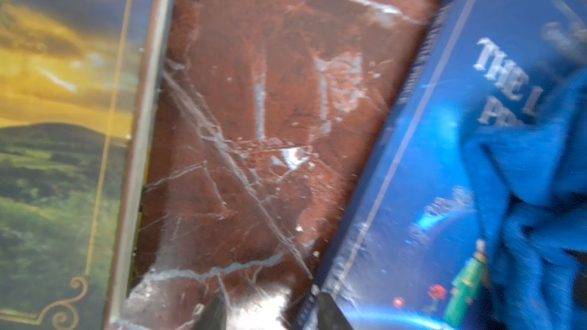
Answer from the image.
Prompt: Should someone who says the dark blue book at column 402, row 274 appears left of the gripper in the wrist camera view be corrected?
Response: yes

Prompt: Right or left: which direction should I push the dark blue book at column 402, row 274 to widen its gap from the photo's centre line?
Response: right

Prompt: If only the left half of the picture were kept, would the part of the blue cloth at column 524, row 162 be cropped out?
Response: yes

